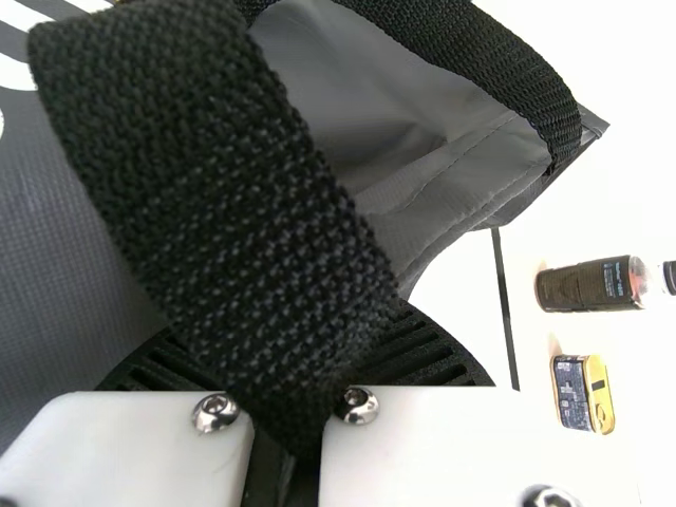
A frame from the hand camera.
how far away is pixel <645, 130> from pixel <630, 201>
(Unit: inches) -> 4.4 inches.
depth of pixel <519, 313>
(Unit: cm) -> 52.4 centimetres.
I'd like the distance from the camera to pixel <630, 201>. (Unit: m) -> 0.654 metres.
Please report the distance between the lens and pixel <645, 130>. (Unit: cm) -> 64.0 centimetres.
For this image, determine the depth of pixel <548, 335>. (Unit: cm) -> 55.5 centimetres.
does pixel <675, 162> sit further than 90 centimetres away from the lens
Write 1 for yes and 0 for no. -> 0
